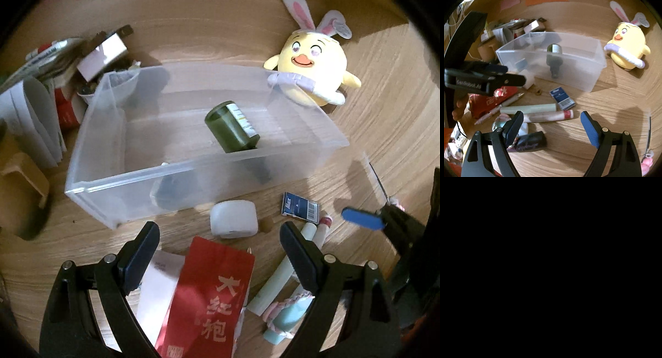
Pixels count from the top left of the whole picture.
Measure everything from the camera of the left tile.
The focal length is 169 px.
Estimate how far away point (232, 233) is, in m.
0.124
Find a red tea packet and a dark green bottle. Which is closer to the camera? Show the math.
Red tea packet: at (212, 297), depth ~ 9.6 cm
Dark green bottle: at (233, 130), depth ~ 16.4 cm
Comparison: 9.6 < 16.4
Answer: red tea packet
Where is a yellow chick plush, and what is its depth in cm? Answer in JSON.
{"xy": [313, 69], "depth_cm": 22.9}
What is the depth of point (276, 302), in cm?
11.9
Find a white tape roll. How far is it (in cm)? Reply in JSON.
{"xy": [233, 219], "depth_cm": 12.4}
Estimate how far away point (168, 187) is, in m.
0.107
